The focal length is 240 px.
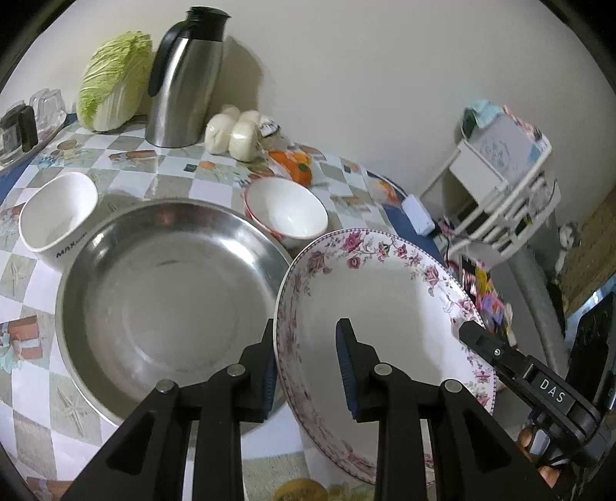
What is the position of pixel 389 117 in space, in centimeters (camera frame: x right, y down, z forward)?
(22.0, -39.2, 51.6)

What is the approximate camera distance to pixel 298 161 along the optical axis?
41.6cm

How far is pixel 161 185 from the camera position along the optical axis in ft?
0.948

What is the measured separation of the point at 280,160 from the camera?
42.0cm

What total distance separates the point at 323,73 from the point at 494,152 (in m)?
0.508

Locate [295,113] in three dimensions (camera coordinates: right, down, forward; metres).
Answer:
(-0.026, -0.361, 0.483)

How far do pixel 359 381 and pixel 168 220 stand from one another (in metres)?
0.239

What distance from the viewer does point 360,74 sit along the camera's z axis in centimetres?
41.2

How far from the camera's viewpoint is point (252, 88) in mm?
409

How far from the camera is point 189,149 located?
36.8 cm

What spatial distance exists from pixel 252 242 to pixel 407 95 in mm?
568

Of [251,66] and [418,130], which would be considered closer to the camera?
[251,66]

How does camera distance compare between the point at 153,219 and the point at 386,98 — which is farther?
the point at 386,98

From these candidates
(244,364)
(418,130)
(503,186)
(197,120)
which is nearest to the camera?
(244,364)

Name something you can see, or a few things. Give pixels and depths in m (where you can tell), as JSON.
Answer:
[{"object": "big steel basin", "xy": [165, 300], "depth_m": 0.192}, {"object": "white rack", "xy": [508, 184]}, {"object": "cabbage", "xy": [115, 81]}, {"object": "steel thermos jug", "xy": [184, 77]}, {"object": "orange packet", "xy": [294, 164], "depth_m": 0.411}, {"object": "red-rimmed white bowl", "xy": [287, 211], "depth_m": 0.346}]

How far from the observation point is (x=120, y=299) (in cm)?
16.8

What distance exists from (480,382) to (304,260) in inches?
6.47

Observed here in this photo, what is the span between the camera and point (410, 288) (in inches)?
7.44
